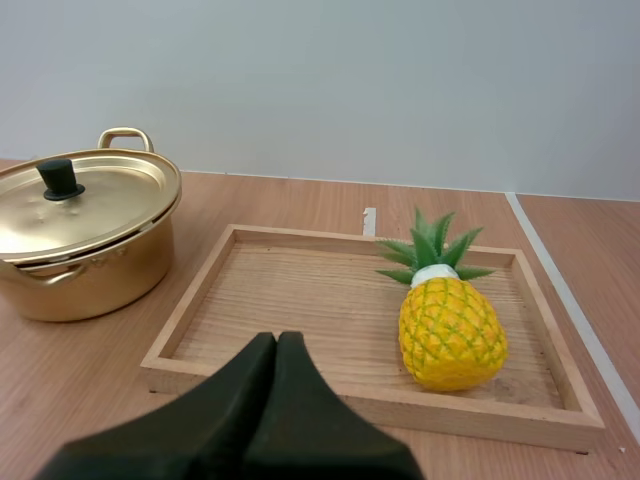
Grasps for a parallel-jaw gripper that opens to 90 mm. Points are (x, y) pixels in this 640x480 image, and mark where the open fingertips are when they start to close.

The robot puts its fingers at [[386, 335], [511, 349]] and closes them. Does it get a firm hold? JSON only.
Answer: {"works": true}

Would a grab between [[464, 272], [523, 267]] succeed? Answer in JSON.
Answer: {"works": false, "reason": "off_balance"}

